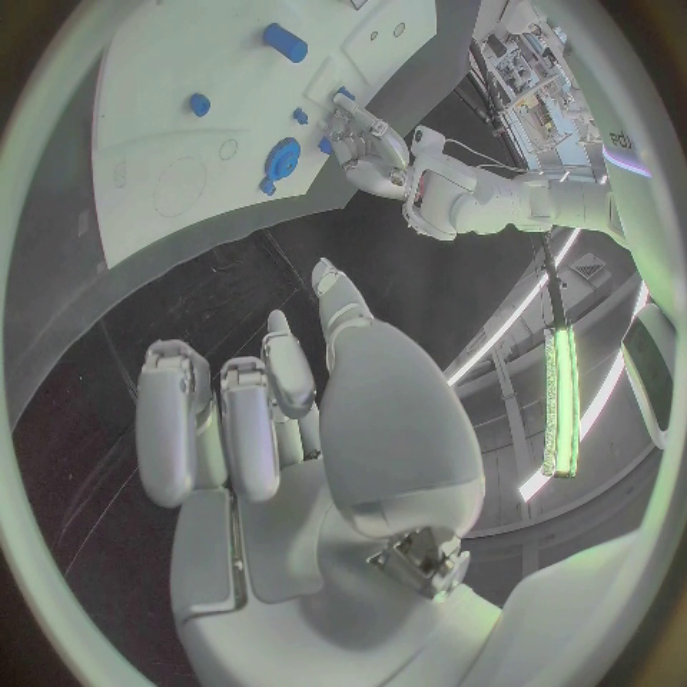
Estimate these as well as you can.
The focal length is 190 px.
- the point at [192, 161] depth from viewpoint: 5 inches
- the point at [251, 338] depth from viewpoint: 32 inches
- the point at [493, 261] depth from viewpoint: 37 inches
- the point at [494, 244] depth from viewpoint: 35 inches
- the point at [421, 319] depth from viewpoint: 45 inches
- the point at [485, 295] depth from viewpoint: 41 inches
